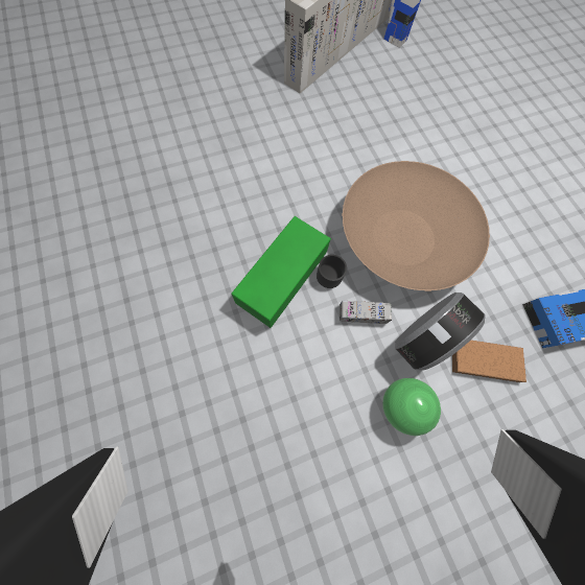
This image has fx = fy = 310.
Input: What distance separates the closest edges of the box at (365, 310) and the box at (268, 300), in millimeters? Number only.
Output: 48
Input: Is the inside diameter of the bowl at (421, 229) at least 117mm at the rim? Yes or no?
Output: Yes.
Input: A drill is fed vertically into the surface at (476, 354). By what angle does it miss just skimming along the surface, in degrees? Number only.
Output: 90
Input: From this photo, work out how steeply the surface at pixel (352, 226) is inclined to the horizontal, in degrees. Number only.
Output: 41
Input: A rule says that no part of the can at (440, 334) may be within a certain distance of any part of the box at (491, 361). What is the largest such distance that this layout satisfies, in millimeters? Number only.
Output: 8
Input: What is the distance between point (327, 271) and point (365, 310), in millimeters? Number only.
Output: 65
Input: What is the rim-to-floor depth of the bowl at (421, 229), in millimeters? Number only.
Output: 37
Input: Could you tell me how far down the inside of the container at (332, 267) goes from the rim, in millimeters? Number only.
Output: 20
